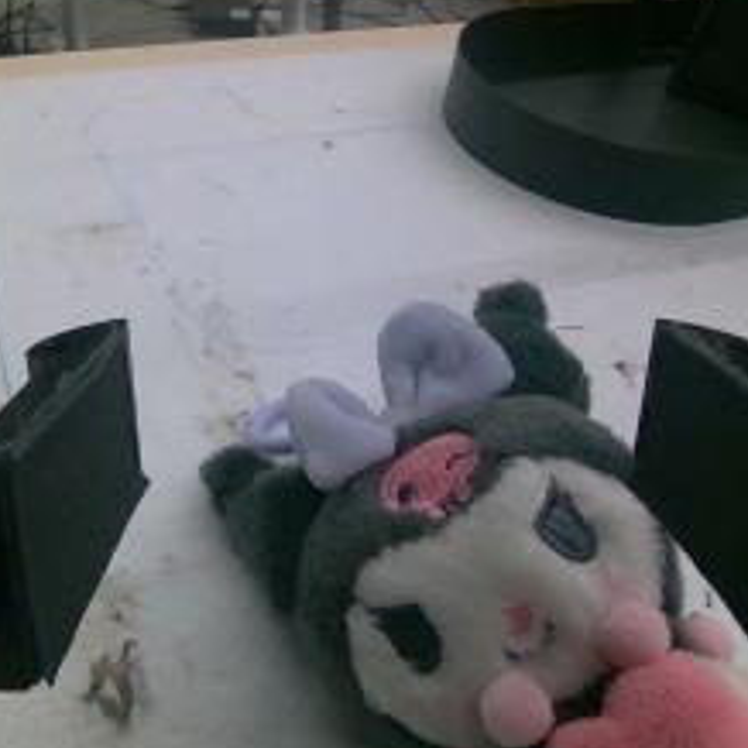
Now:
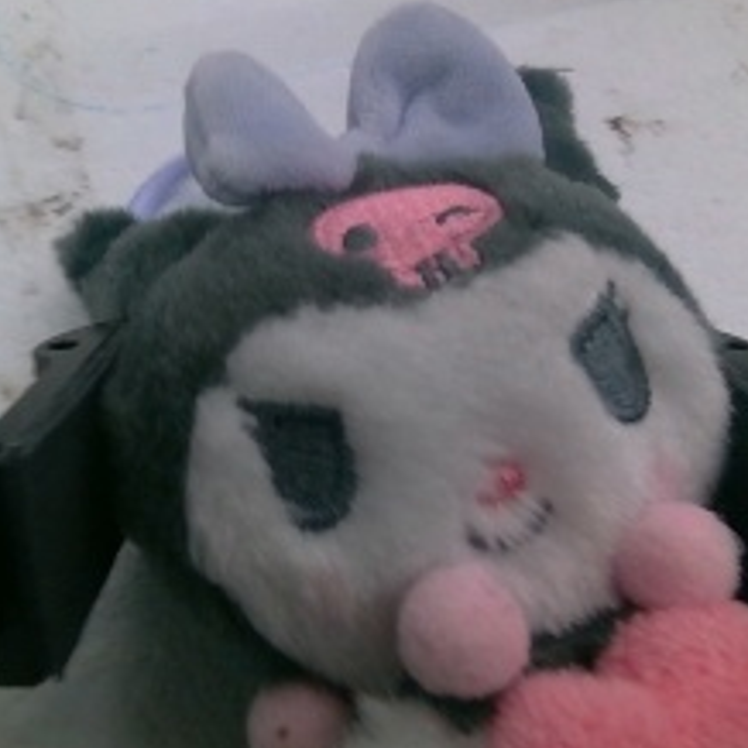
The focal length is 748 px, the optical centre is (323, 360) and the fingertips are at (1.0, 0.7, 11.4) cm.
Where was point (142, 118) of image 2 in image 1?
[294, 358]
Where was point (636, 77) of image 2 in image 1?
[629, 333]
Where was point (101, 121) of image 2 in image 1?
[265, 359]
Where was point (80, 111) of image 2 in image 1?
[250, 351]
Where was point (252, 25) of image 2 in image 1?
[357, 294]
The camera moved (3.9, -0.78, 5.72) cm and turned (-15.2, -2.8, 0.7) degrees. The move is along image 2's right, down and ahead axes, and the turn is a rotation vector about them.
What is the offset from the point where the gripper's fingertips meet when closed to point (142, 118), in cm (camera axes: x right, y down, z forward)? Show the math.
Match in image 1: (294, 358)
Lens distortion: small
With the camera's turn undone = (294, 358) rotated by (15.2, 2.8, -0.7) degrees = (329, 155)
Disparity in x = 329 - 142 = 187 px
Pixels from centre = 329 - 323 = 6 px
Depth = (focal length * move right - pixels from centre * move ahead) / disparity = (748 * 3.9 - 6 * 5.72) / 187 = (2917.2 - 34.32) / 187 = 2882.88 / 187 = 15.4 cm
Right of the camera = (x - centre x) * depth / focal length = (142 - 323) * 15.4 / 748 = -3.7 cm
Down from the camera = (y - centre y) * depth / focal length = (118 - 360) * 15.4 / 748 = -5.0 cm
Offset = (right, down, depth) - fingertips = (-3.7, -5.0, 15.4) - (1.0, 0.7, 11.4) = (-4.7, -5.7, 4.0) cm
Between the fingers? no
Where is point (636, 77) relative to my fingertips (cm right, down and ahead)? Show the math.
Match in image 1: (629, 333)
Lens distortion: small
With the camera's turn undone = (629, 333) rotated by (15.2, 2.8, -0.7) degrees = (687, 120)
Disparity in x = 687 - 636 = 51 px
Pixels from centre = 687 - 323 = 364 px
Depth = (focal length * move right - pixels from centre * move ahead) / disparity = (748 * 3.9 - 364 * 5.72) / 51 = (2917.2 - 2082.08) / 51 = 835.12 / 51 = 16.4 cm
Right of the camera = (x - centre x) * depth / focal length = (636 - 323) * 16.4 / 748 = 6.9 cm
Down from the camera = (y - centre y) * depth / focal length = (77 - 360) * 16.4 / 748 = -6.2 cm
Offset = (right, down, depth) - fingertips = (6.9, -6.2, 16.4) - (1.0, 0.7, 11.4) = (5.9, -6.9, 5.0) cm
Between the fingers? no
